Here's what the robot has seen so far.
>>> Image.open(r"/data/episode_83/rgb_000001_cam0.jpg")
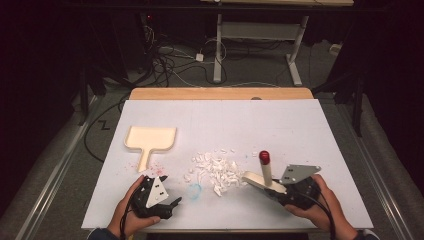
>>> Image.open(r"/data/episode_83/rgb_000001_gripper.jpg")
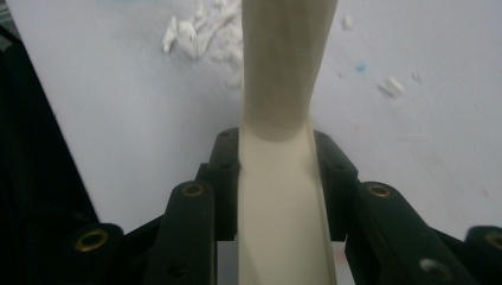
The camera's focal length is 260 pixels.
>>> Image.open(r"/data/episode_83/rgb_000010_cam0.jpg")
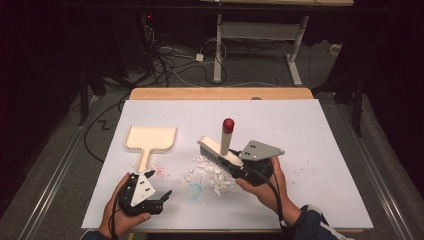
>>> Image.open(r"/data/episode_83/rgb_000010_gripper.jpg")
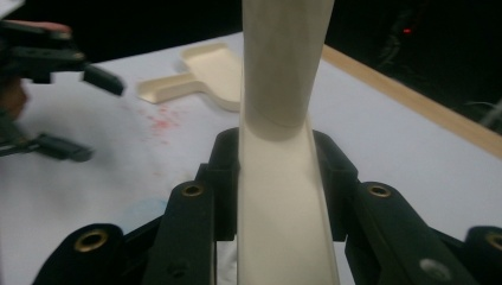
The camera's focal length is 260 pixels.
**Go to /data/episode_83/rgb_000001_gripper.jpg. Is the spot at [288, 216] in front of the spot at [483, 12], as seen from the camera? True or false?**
true

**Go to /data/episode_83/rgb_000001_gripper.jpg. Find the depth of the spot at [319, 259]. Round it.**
That's 7 cm.

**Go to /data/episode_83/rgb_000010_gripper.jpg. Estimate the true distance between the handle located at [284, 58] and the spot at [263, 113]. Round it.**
It comes to 2 cm.

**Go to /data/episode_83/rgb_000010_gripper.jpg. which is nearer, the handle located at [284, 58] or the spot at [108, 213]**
Closer: the handle located at [284, 58]

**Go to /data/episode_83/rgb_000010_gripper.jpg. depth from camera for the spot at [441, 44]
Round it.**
About 147 cm.

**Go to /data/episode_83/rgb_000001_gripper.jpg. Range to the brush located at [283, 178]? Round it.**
The brush located at [283, 178] sits about 8 cm away.

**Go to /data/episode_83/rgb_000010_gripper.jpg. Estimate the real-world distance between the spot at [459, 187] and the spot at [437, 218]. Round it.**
Somewhere around 6 cm.

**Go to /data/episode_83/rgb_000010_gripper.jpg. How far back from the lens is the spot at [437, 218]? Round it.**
About 26 cm.

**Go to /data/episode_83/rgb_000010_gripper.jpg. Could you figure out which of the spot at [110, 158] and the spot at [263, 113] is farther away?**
The farther one is the spot at [110, 158].

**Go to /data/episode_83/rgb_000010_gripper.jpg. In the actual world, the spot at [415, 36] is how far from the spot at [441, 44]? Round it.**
About 17 cm.

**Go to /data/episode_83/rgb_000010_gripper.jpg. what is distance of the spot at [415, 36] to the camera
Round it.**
Maybe 158 cm.

